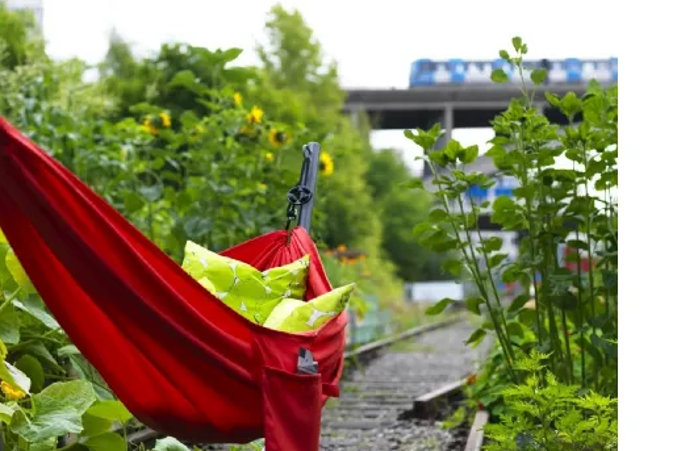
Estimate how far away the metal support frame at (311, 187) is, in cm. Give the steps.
Edges: (313, 141), (303, 229)
Physical span ≈ 23.1 cm
Span in pixels = √((313 − 303)² + (229 − 141)²) = 89 px
Focal length ≈ 1050 px
Depth = focal length × physical span ÷ span in pixels = 1050 × 23.1 ÷ 89 = 272.5 cm
